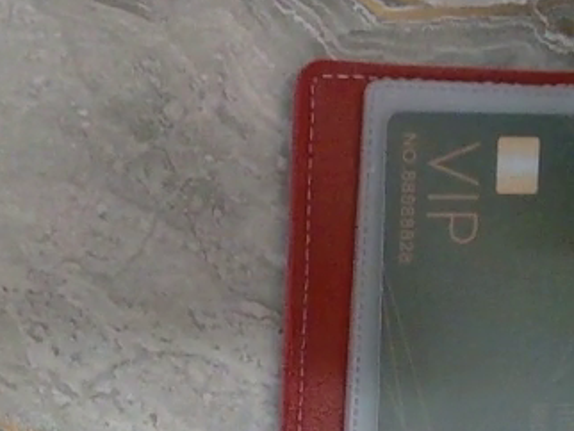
Q1. Please estimate how far the red wallet at 325,332 lies from point 120,255.
A. 4 centimeters B. 3 centimeters
A1. A. 4 centimeters

Q2. what is distance of the red wallet at 325,332 to the camera
A. 14 centimeters B. 29 centimeters C. 60 centimeters
A2. A. 14 centimeters

Q3. Work out how far point 6,15 is from the camera's viewpoint.
A. 43 centimeters B. 24 centimeters C. 13 centimeters
A3. C. 13 centimeters

Q4. How far into the scene is point 460,374, counting from the camera?
A. 45 centimeters B. 26 centimeters C. 15 centimeters D. 8 centimeters
A4. C. 15 centimeters

